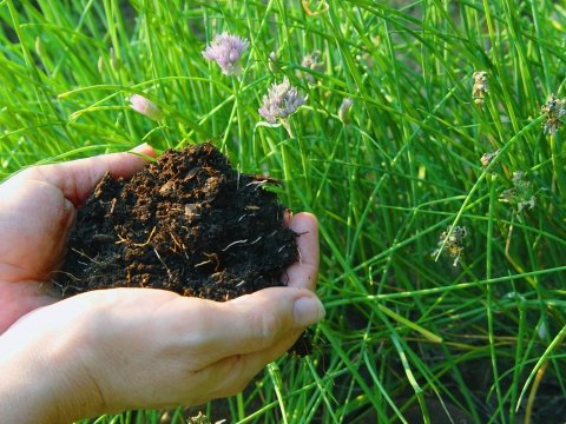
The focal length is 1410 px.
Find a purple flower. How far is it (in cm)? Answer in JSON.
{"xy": [281, 101], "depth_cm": 78.4}
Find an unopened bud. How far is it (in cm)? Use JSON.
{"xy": [145, 107], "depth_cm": 83.1}
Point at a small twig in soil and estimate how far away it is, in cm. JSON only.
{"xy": [137, 244], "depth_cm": 77.1}
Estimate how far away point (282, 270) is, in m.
0.766
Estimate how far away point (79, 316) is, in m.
0.718
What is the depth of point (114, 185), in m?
0.811
